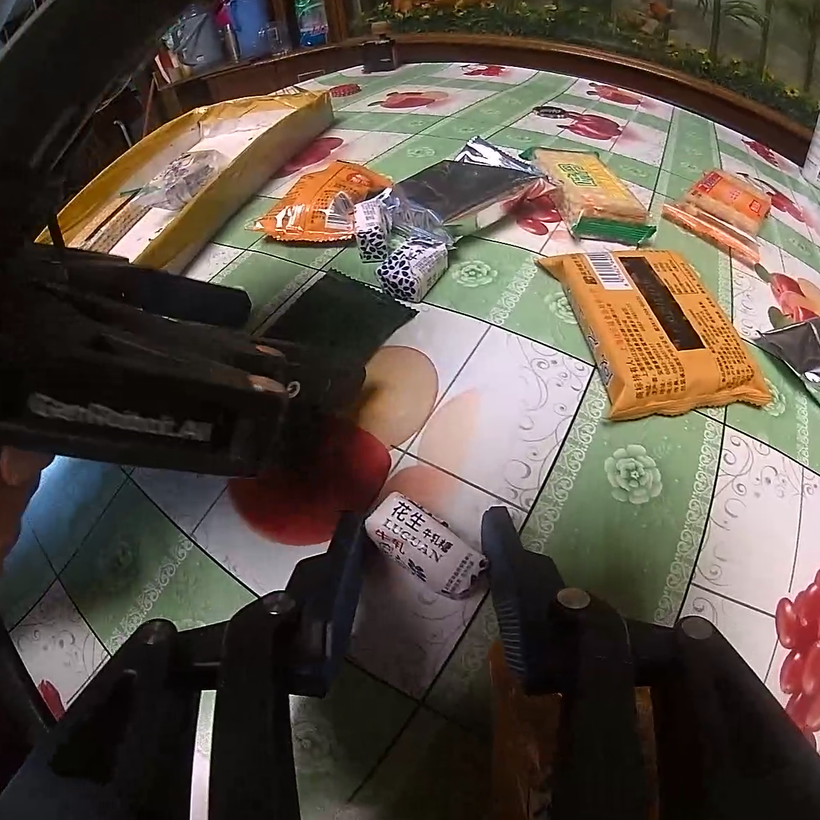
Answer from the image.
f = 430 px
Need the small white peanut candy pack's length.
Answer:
about 3.4 centimetres
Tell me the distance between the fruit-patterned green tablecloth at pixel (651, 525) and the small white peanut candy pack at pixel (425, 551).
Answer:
about 7.6 centimetres
